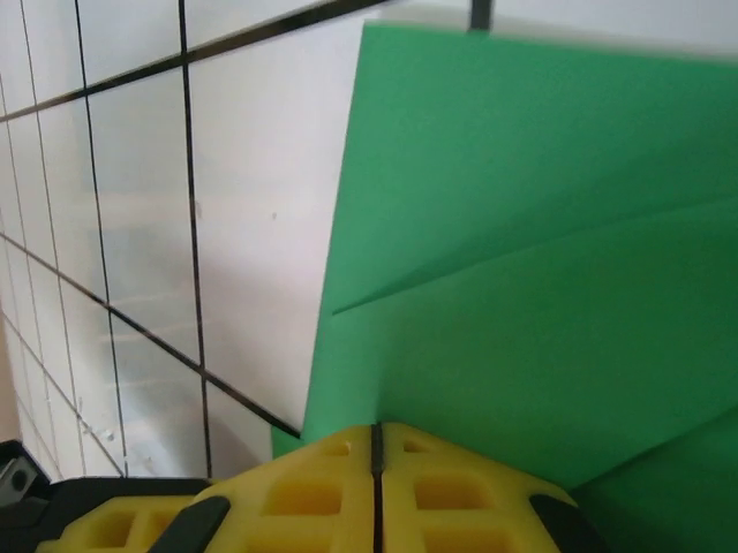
Which is farther out, the spot at pixel (236, 61) or the spot at pixel (716, 136)?
The spot at pixel (236, 61).

Distance between the spot at pixel (236, 61) and the spot at pixel (391, 489) please
10.6 centimeters.

What distance separates the spot at pixel (394, 133) from the camera?
8.2 centimeters.

Range to the spot at pixel (91, 322)?
25.1 centimeters.

